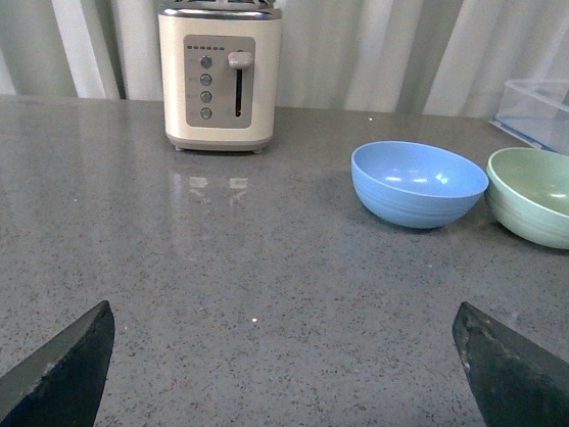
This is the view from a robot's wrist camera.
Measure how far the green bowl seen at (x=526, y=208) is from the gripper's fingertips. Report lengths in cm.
39.2
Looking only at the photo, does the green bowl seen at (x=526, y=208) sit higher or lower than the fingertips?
Higher
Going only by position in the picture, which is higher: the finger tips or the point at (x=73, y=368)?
The finger tips
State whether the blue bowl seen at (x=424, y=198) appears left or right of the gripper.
right
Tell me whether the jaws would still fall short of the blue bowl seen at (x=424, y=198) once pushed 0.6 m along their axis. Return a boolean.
False
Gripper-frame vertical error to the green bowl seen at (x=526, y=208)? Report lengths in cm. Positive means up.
-10.6
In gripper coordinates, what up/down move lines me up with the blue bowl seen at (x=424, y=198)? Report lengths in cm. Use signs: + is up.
-8.8
